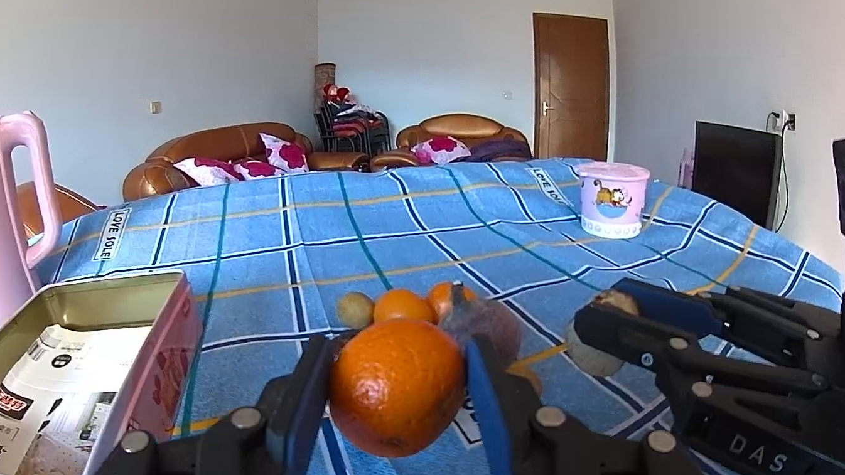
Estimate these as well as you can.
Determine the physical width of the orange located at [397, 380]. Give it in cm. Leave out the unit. 3.9
